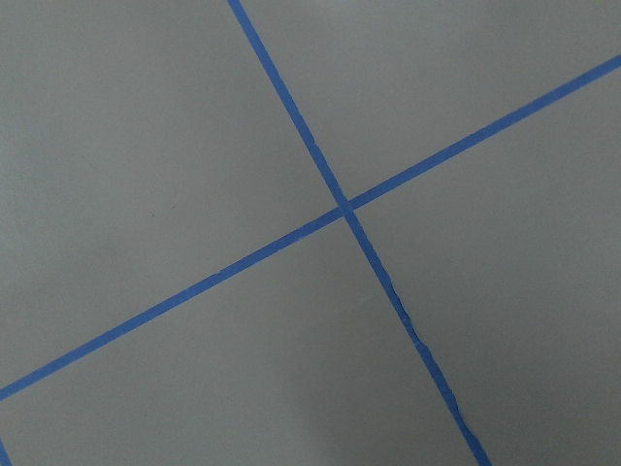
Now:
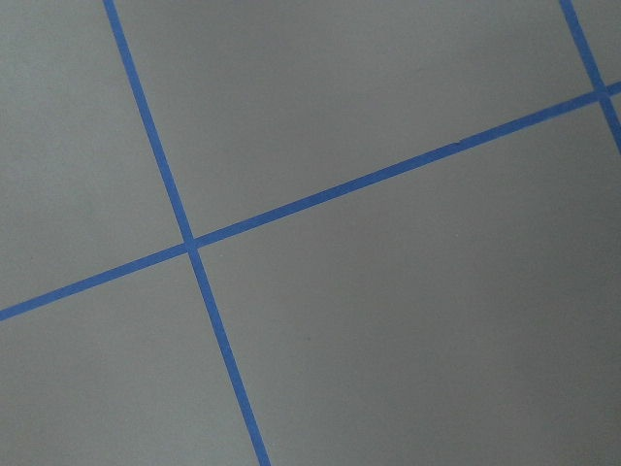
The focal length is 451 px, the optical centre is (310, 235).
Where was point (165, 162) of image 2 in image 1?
out of view
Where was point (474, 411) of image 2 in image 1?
out of view
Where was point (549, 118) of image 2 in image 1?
[300, 239]
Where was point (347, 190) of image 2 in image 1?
[121, 333]
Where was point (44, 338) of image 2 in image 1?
out of view
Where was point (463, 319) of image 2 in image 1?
[246, 448]
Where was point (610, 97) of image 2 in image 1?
[354, 210]
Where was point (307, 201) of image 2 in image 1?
[84, 349]
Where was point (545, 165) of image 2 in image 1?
[302, 285]
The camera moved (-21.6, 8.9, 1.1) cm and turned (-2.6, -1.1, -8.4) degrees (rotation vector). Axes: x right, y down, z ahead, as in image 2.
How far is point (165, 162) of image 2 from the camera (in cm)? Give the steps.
In image 1: out of view, so can't triangulate
Estimated depth ≈ 44.0 cm
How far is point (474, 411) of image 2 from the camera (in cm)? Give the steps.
In image 1: out of view, so can't triangulate
Estimated depth ≈ 40.8 cm
